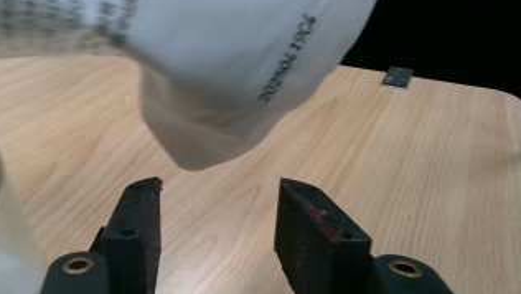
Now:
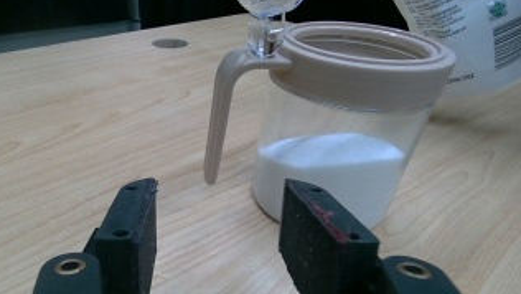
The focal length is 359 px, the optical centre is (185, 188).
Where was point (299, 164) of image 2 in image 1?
out of view
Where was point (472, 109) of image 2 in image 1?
hidden
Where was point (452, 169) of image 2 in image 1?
[201, 232]
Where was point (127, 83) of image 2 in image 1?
out of view
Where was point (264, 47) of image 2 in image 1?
out of view
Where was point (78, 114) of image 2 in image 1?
out of view
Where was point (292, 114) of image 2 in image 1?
out of view
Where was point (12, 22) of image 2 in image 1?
out of view
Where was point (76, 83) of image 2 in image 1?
out of view
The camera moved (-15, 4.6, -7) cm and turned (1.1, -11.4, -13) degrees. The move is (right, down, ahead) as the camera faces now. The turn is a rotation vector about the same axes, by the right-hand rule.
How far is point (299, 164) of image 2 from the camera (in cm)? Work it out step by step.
Match in image 1: out of view, so can't triangulate
Depth by eye ≈ 17.6 cm
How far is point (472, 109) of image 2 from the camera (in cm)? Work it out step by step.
Match in image 1: hidden, so can't triangulate
Depth by eye ≈ 33.6 cm
